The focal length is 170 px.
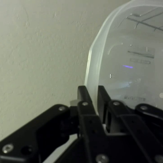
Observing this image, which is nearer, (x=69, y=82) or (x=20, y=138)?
(x=20, y=138)

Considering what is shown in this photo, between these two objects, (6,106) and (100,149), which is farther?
(6,106)

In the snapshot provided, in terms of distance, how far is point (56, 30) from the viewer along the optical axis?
19.01 inches

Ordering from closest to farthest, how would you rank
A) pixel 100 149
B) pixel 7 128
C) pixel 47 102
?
pixel 100 149 → pixel 7 128 → pixel 47 102

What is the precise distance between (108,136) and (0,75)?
1.207ft

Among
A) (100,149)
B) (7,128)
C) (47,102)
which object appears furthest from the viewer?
(47,102)

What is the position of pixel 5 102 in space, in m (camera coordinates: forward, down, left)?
(0.393, 0.052, 0.188)

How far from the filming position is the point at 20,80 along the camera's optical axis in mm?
417

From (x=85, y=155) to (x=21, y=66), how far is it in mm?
383

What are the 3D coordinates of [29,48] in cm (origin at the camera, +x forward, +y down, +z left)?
(43.5, -9.0, 14.0)

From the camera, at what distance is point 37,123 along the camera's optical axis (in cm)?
10.0

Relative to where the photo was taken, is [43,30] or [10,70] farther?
[43,30]

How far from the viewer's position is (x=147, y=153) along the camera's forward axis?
0.252 ft

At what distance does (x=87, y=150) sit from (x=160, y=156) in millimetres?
31

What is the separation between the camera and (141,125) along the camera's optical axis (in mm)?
100

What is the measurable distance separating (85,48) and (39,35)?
16.0cm

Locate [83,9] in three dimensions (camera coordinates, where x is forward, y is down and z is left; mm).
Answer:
(542, -234, -6)

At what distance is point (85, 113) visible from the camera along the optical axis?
11.7cm

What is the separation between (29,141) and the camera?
86 millimetres

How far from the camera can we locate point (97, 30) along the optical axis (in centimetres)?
57.1

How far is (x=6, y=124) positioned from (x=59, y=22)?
1.057ft

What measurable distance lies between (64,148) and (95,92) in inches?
14.57

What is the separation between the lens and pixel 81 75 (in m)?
0.53
